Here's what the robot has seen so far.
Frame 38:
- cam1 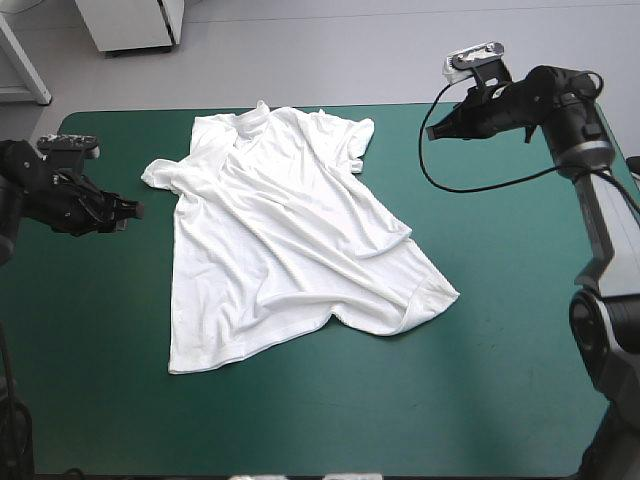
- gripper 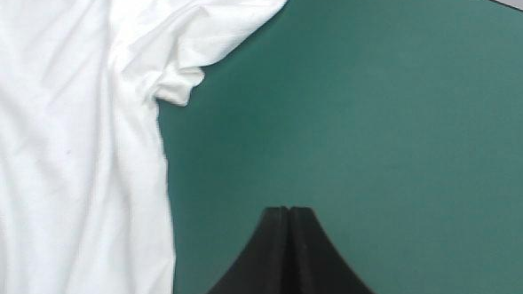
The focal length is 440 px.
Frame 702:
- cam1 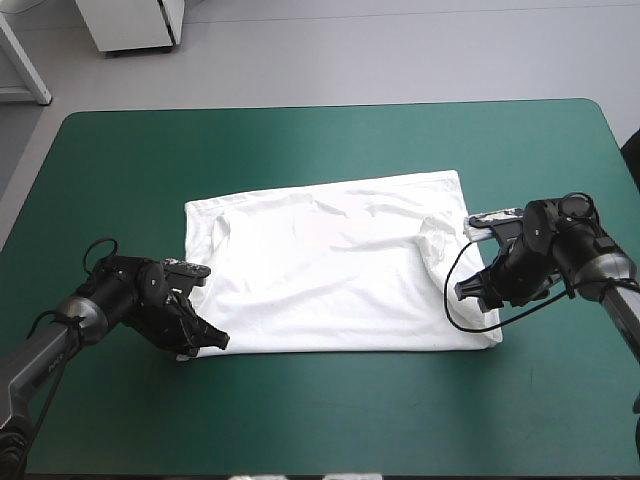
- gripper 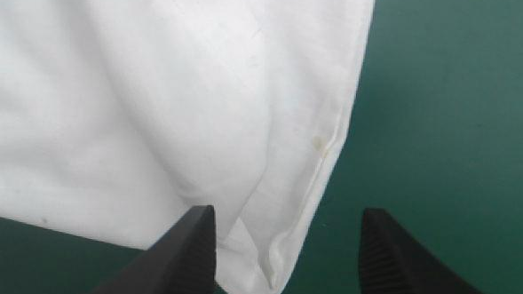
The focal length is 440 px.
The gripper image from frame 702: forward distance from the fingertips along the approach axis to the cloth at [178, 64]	5.5 cm
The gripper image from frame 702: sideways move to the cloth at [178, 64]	4.0 cm left
